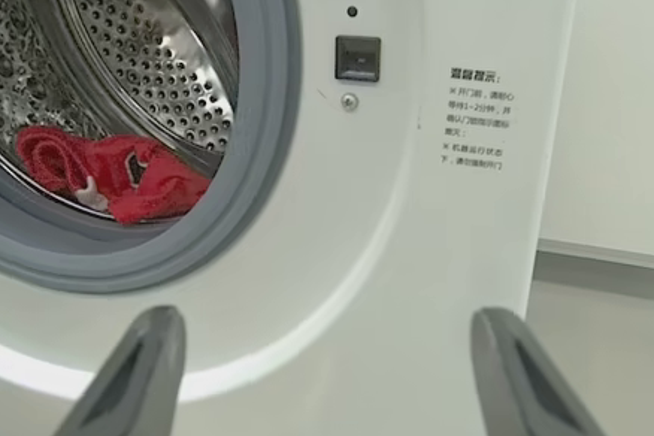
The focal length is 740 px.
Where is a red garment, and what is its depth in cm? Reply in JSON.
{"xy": [123, 175], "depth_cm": 50.0}
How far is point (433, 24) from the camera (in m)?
0.294
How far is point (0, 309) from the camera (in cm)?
48.3
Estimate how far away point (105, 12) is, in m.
0.722
